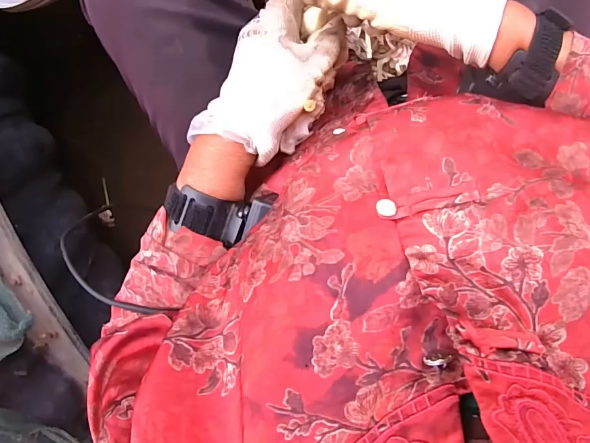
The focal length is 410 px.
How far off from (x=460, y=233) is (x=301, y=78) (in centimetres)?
15.5

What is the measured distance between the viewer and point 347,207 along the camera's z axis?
0.718 ft

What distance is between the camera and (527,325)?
0.157m

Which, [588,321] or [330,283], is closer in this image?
[588,321]

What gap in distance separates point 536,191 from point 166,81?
0.297 m

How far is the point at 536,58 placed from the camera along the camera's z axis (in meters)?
0.203

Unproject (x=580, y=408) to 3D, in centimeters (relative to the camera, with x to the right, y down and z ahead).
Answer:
(10.6, 7.8, 12.1)

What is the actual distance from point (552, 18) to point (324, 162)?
0.172m

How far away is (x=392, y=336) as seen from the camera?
18.0 centimetres

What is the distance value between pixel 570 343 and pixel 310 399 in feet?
0.374

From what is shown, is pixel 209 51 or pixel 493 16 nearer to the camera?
pixel 493 16

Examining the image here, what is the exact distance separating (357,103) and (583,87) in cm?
17.1

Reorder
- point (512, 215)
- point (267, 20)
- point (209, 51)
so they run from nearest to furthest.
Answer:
point (512, 215) < point (267, 20) < point (209, 51)

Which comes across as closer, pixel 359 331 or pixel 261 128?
pixel 359 331

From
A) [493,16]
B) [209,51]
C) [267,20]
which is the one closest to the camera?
[493,16]

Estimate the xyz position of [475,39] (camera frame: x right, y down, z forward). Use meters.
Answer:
(0.108, -0.108, 0.214)

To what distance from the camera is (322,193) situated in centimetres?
22.9

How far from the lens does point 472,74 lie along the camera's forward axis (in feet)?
0.880

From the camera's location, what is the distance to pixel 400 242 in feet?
0.668

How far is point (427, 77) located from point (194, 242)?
0.748 feet

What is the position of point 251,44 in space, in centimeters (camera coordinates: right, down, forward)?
(-3.3, -12.4, 27.4)

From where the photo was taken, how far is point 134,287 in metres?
0.302

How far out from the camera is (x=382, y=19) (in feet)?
0.771
